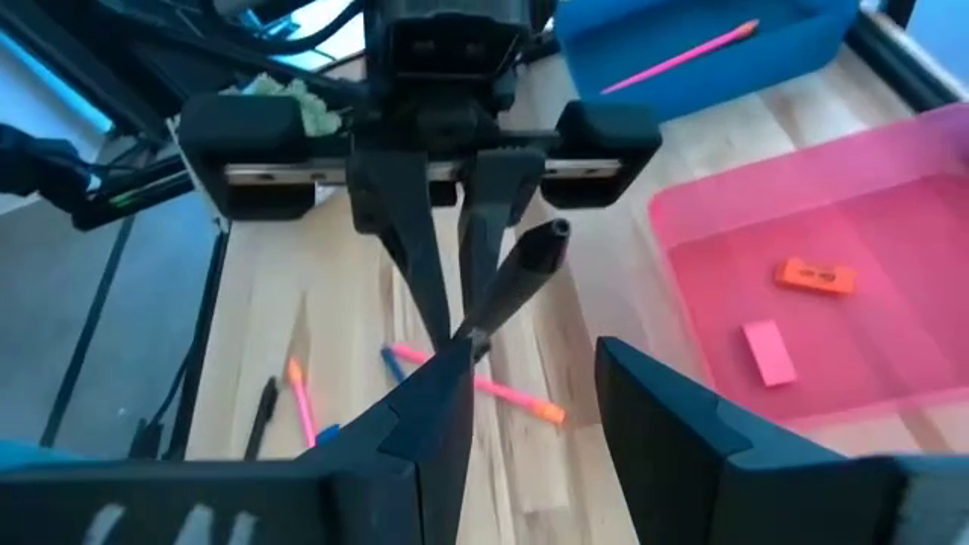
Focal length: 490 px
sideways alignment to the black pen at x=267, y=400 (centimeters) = left 23.0
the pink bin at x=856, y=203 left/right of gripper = right
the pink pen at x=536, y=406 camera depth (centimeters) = 39.1
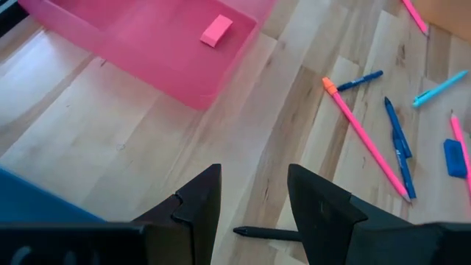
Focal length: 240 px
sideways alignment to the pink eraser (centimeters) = left 3.8
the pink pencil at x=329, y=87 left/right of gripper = right
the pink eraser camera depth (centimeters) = 31.3
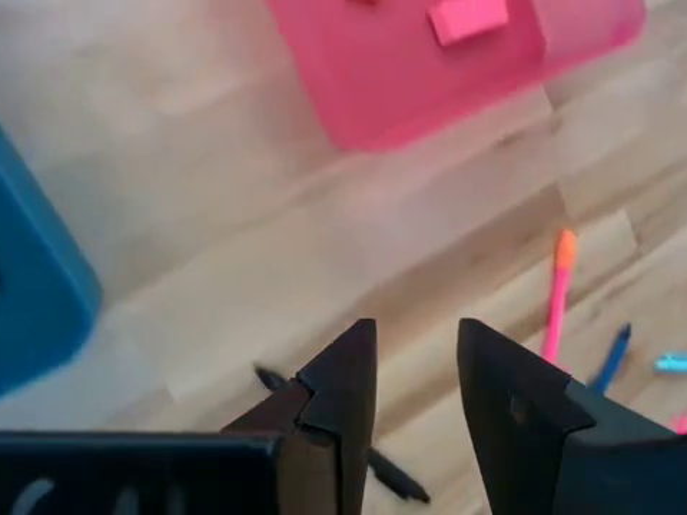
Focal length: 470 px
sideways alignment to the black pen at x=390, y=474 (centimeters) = left 0.6
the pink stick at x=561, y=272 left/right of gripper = right
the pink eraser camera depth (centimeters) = 28.1
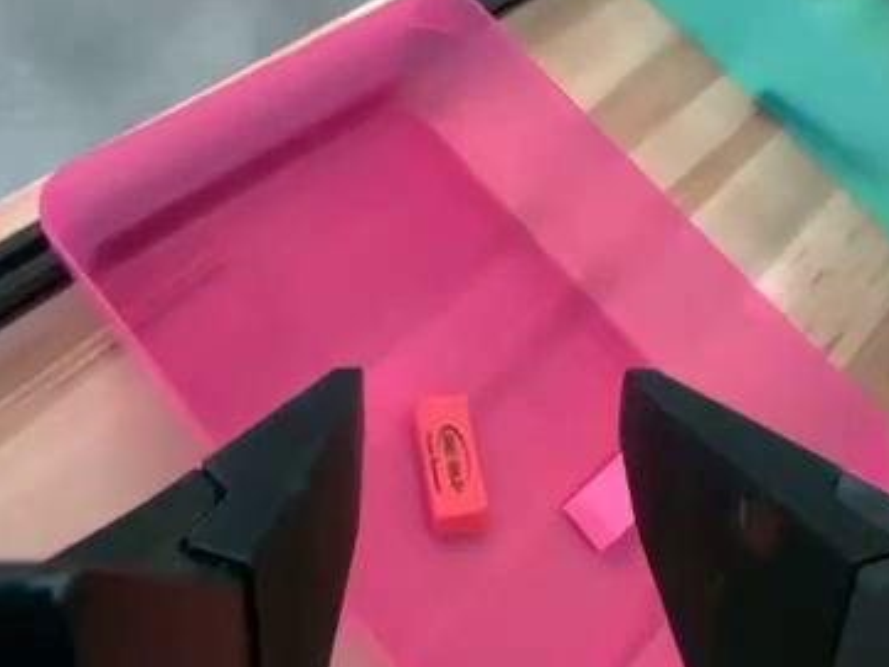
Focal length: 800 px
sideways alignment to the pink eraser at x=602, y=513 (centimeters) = right 5.4
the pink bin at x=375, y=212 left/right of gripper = left
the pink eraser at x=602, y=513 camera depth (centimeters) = 30.5
